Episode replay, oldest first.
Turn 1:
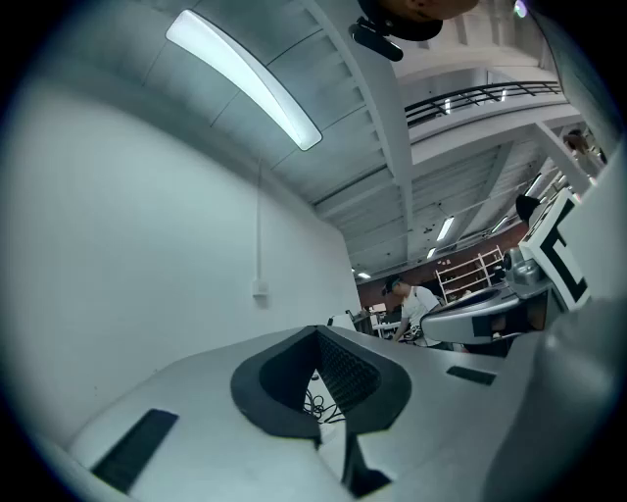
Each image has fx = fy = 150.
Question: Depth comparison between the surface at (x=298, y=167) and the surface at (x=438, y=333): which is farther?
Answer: the surface at (x=298, y=167)

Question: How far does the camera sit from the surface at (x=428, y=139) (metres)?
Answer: 1.21 m

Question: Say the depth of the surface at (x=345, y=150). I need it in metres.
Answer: 1.34 m

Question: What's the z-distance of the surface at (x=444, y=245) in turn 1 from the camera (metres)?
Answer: 3.61 m

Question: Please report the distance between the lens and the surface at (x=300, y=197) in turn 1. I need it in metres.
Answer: 1.78 m

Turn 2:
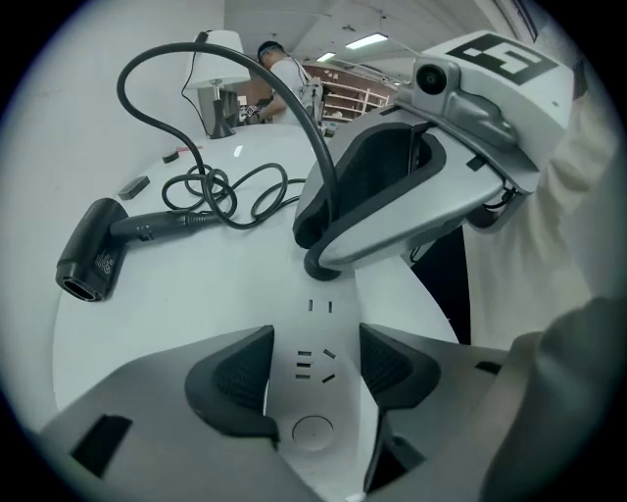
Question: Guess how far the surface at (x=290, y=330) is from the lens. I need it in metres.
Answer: 0.08 m

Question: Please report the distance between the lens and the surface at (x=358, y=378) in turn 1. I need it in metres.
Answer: 0.06 m

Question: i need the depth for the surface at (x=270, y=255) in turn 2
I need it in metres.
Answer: 0.14 m

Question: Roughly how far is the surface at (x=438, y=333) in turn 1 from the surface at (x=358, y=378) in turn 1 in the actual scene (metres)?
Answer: 0.11 m

